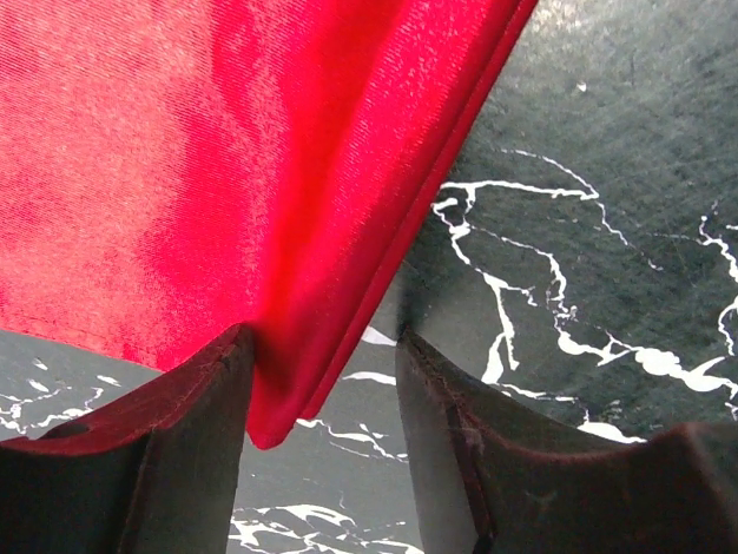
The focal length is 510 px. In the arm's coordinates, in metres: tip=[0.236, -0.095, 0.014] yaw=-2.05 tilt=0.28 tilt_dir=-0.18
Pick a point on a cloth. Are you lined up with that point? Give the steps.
Cloth: at (146, 159)
Going straight down, the gripper lands at: (322, 336)
Gap right in the image ~ -0.042 m
Gap up in the image ~ 0.053 m
Image right, in the arm's axes = (cos(yaw), sin(yaw)) = (cos(-2.05), sin(-2.05)) = (-0.461, -0.887)
Image up, in the arm's axes = (-sin(yaw), cos(yaw)) = (0.887, -0.461)
Move = gap right * image right + gap up * image up = -0.042 * (-0.461, -0.887) + 0.053 * (0.887, -0.461) = (0.066, 0.013) m
New position = tip + move = (0.236, -0.095) + (0.066, 0.013) = (0.302, -0.082) m
Distance to move = sqrt(0.066**2 + 0.013**2) = 0.067 m
Lined up (within 0.02 m)? 0.067 >= 0.02, so no
